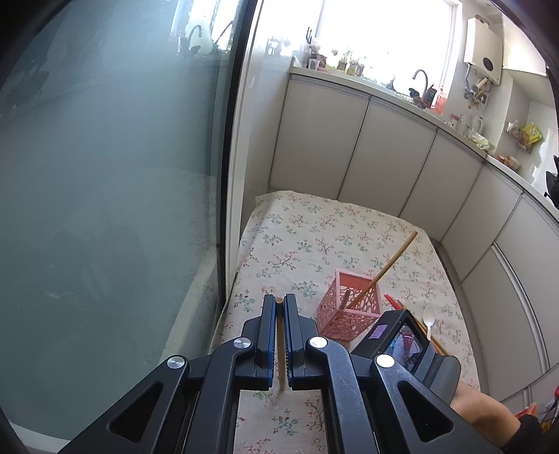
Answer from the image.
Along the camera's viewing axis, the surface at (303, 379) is 67 millimeters out.
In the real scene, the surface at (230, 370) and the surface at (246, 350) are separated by 12 millimeters, point to point.
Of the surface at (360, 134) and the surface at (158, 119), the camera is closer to the surface at (158, 119).
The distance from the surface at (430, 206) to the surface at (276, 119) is 1000 millimeters.
